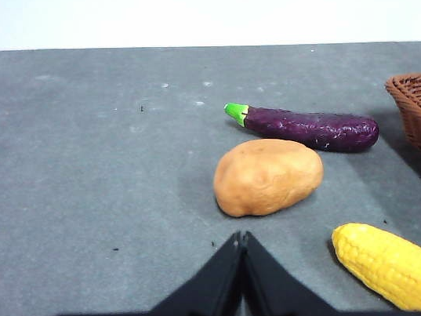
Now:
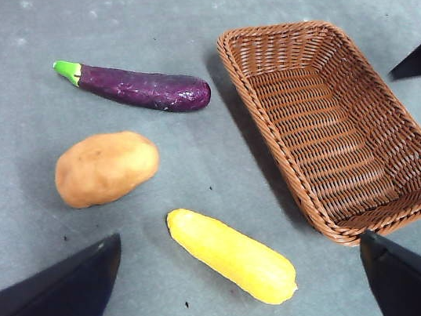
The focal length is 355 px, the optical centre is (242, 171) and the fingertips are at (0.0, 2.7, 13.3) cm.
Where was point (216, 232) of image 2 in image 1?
[406, 248]
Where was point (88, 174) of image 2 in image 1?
[249, 166]
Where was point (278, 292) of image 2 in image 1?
out of view
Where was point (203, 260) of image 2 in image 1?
[384, 292]
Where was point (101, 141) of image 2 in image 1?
[265, 142]
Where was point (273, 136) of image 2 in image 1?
out of view
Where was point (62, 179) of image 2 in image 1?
[221, 174]
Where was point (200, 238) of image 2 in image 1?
[381, 252]
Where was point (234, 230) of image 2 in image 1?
out of view
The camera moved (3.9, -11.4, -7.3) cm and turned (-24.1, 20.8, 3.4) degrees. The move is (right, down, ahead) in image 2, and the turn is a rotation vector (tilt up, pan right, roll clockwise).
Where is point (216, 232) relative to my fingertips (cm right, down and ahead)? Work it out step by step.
Match in image 1: (406, 248)
Lens distortion: small
With the camera's turn undone = (406, 248) rotated by (24.1, -20.8, -3.4) degrees = (265, 89)
Shift in y = 89 - 232 = -143 px
Pixels from centre = 89 - 171 = -82 px
Depth = (focal length * move down - pixels from centre * move ahead) / shift = (355 * (-11.4) - (-82) * (-7.3)) / (-143) = (-4047 - 598.6) / (-143) = -4645.6 / (-143) = 32.5 cm
Right of the camera = (x - centre x) * depth / focal length = (216 - 242) * 32.5 / 355 = -2.4 cm
Down from the camera = (y - centre y) * depth / focal length = (232 - 171) * 32.5 / 355 = 5.6 cm
Offset = (right, down, depth) - fingertips = (-2.4, 5.6, 32.5) - (0.0, 2.7, 13.3) = (-2.4, 2.9, 19.2) cm
Between the fingers? no
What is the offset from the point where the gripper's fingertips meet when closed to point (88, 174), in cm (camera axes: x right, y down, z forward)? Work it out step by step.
Match in image 1: (249, 166)
Lens distortion: small
With the camera's turn undone = (249, 166) rotated by (24.1, -20.8, -3.4) degrees = (101, 2)
Shift in y = 2 - 174 = -172 px
Pixels from centre = 2 - 171 = -169 px
Depth = (focal length * move down - pixels from centre * move ahead) / shift = (355 * (-11.4) - (-169) * (-7.3)) / (-172) = (-4047 - 1233.7) / (-172) = -5280.7 / (-172) = 30.7 cm
Right of the camera ~ -13.1 cm
Down from the camera ~ 0.3 cm
Offset = (right, down, depth) - fingertips = (-13.1, 0.3, 30.7) - (0.0, 2.7, 13.3) = (-13.1, -2.4, 17.4) cm
Between the fingers? no
